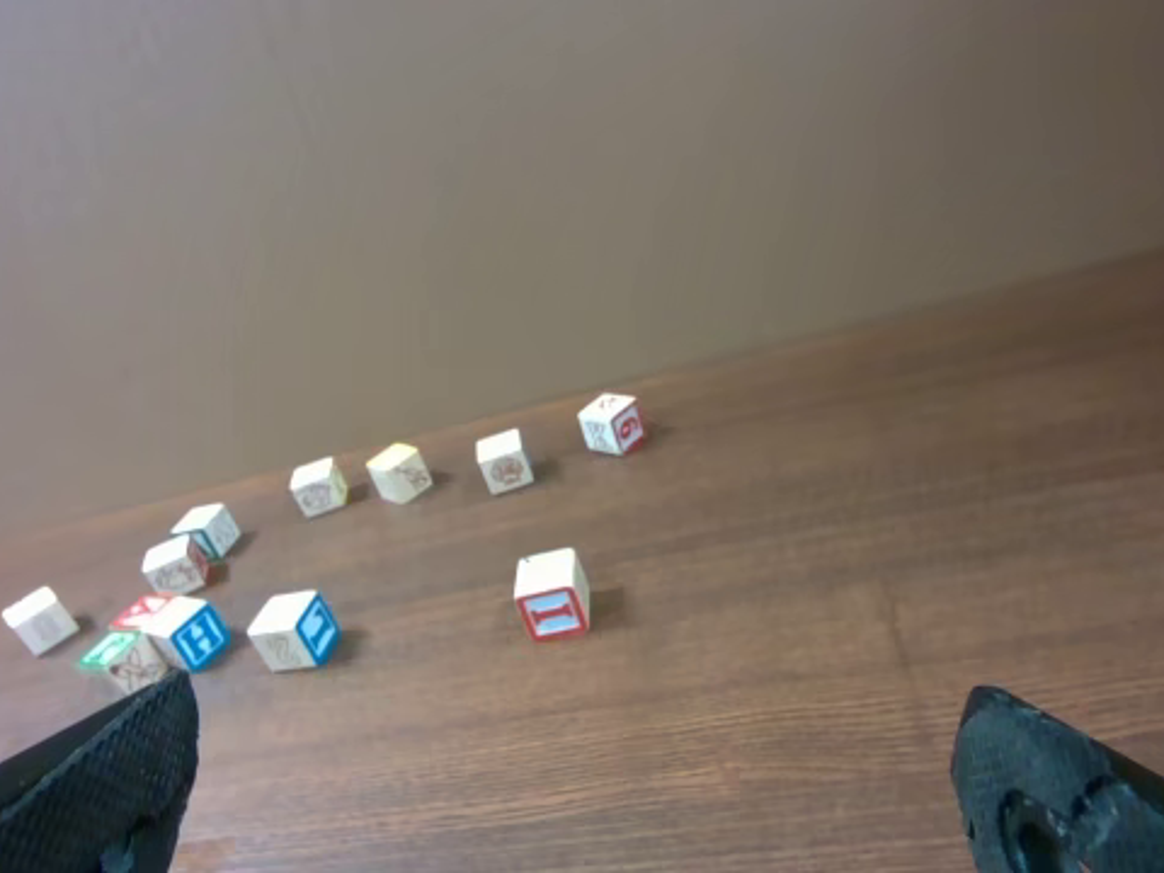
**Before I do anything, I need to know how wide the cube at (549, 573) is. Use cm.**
About 3.4 cm, judging by the image.

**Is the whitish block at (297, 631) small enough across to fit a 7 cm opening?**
yes

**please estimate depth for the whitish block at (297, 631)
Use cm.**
41.0 cm or so.

